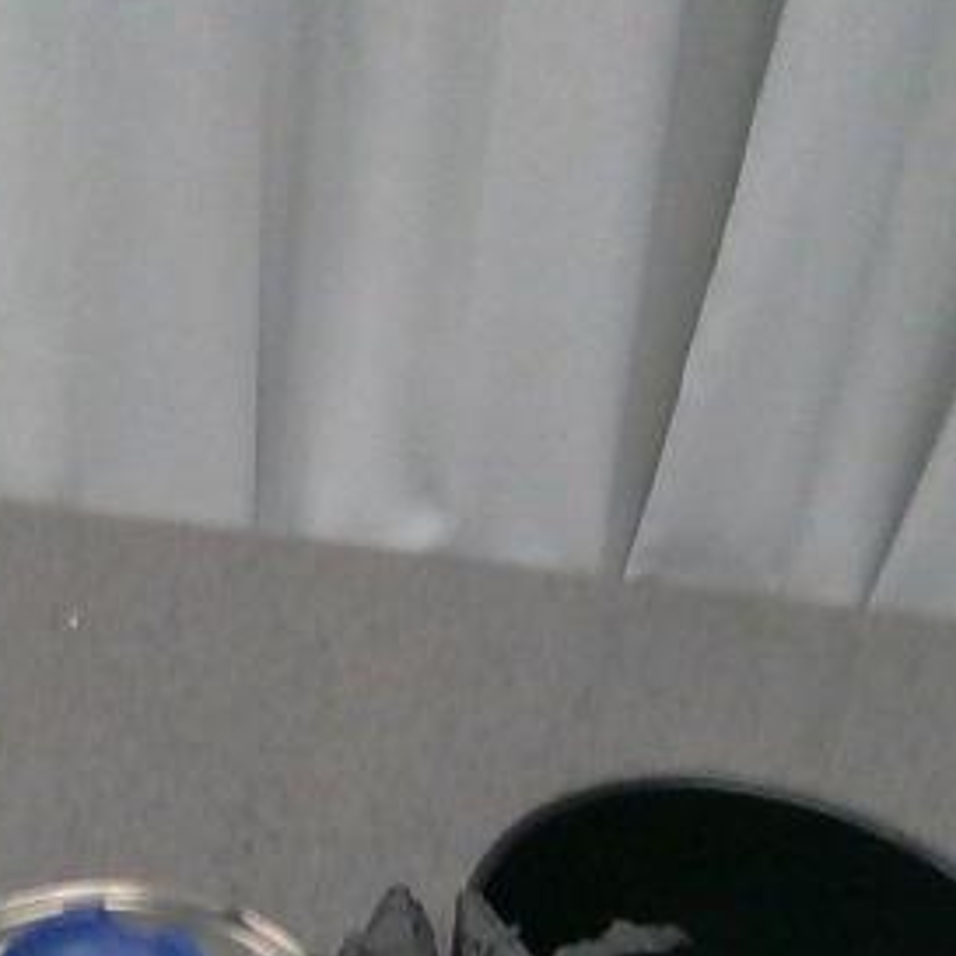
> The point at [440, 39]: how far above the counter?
Its height is 25.1 cm.
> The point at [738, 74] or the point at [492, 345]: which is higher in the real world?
It's the point at [738, 74].
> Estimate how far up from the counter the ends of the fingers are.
The drop is 28.0 cm.
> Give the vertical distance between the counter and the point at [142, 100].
Its height is 21.5 cm.
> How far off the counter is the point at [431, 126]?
It's 21.4 cm up.
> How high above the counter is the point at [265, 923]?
Its height is 0.0 cm.
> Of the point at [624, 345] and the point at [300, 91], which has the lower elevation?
It's the point at [624, 345].
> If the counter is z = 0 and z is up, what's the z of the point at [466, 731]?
Its height is 0.0 cm.
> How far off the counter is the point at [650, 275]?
It's 15.8 cm up.
